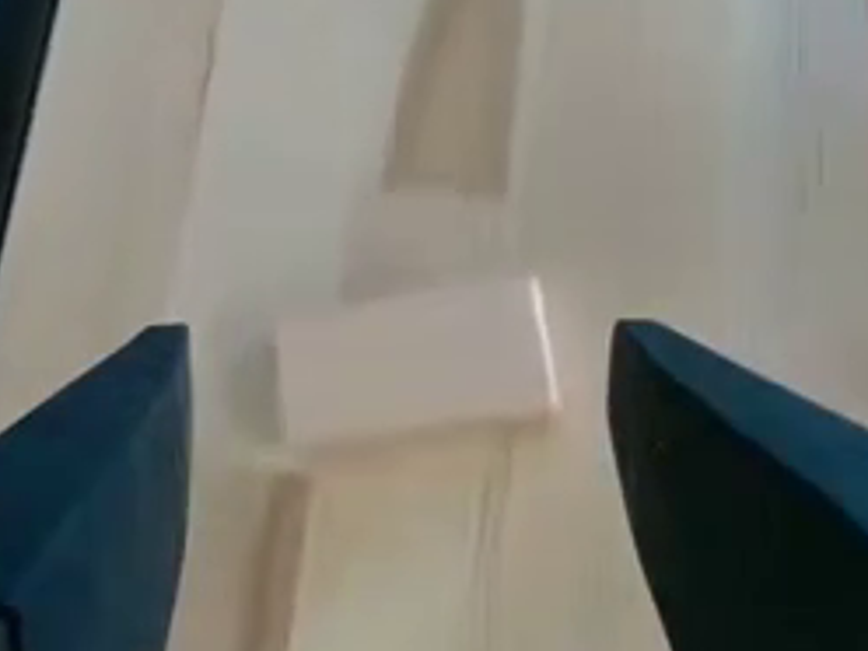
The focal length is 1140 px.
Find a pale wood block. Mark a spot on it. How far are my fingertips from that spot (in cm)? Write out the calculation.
Where the fingertips would meet: at (417, 368), depth ≈ 10.9 cm
Pale wood block: at (428, 362), depth ≈ 25.3 cm
Forward = object depth - fingertip depth = 25.3 - 10.9 = 14.4 cm
Right of the fingertips ≈ 1.7 cm
Down from the fingertips ≈ 2.3 cm
Distance = √(forward² + right² + down²) = √(14.4² + 1.7² + 2.3²) = 14.7 cm
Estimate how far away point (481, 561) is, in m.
0.247
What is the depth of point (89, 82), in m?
0.318
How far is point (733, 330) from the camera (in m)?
0.250
